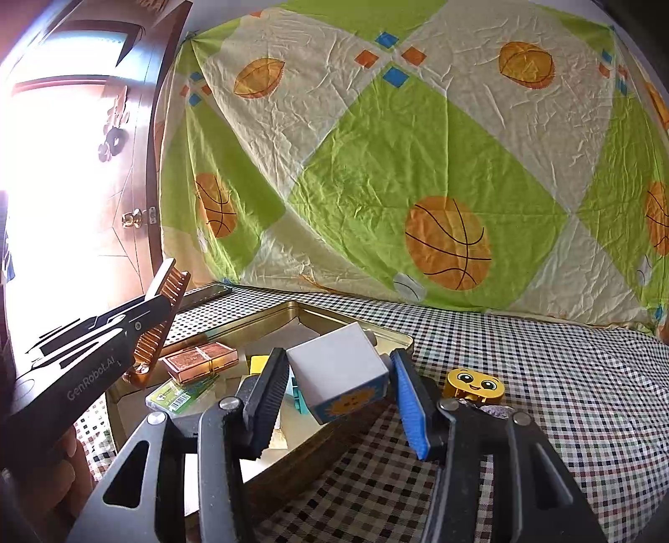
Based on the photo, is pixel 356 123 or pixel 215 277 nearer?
pixel 356 123

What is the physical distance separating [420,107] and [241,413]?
46.9cm

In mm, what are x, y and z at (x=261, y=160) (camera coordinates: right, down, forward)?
(-160, -266, 474)

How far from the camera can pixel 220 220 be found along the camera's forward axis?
0.547 m

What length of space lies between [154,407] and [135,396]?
0.064 m

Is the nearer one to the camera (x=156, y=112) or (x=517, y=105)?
(x=517, y=105)

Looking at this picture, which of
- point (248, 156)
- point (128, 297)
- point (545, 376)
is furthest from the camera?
point (128, 297)

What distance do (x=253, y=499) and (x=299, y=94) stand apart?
0.584 meters

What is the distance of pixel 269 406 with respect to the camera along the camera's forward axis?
0.085m

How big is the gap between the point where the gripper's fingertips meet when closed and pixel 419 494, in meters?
0.126

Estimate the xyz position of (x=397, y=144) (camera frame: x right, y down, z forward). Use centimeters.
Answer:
(10.1, -23.9, 37.4)

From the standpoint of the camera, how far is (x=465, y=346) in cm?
33.2

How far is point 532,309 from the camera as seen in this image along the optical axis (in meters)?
0.371

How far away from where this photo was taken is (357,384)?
3.93 inches

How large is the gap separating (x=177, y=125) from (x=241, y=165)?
299 mm

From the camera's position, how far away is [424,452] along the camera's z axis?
6.3cm

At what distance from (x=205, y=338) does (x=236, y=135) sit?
468 mm

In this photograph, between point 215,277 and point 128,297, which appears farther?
point 128,297

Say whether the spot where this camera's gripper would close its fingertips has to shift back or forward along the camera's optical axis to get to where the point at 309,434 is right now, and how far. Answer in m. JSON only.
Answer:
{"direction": "forward", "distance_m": 0.063}

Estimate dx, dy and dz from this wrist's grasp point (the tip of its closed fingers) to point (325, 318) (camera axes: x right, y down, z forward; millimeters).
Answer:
(-18, 5, 219)

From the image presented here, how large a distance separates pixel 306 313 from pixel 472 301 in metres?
0.291

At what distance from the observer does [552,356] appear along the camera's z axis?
0.889 feet

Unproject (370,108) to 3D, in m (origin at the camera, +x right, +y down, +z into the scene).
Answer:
(0.057, -0.313, 0.368)

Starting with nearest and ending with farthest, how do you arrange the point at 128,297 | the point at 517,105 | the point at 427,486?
the point at 427,486
the point at 517,105
the point at 128,297

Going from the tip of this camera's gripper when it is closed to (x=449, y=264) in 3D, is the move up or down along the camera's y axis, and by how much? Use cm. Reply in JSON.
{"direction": "up", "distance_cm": 7.6}

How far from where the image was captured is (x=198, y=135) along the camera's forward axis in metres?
0.497

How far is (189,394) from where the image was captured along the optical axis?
0.191 m
